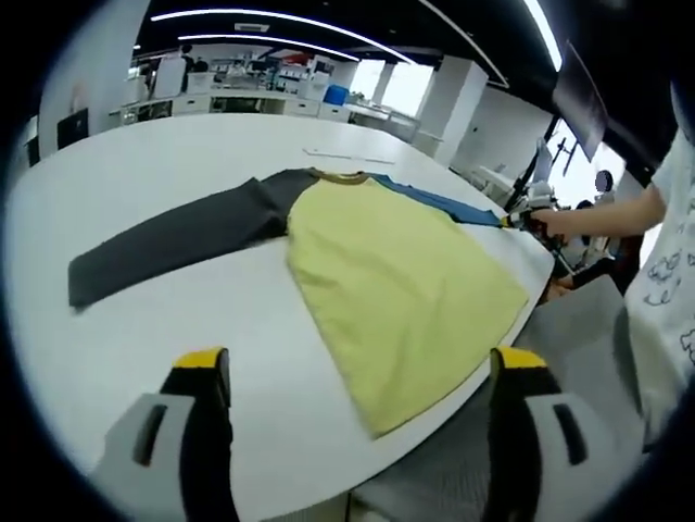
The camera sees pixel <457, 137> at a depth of 3.864 meters.
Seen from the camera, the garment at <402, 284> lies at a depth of 0.269 meters.
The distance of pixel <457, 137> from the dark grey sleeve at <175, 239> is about 4.903 meters.
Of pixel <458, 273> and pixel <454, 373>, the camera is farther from pixel <458, 273>.
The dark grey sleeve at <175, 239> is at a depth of 0.204 meters.
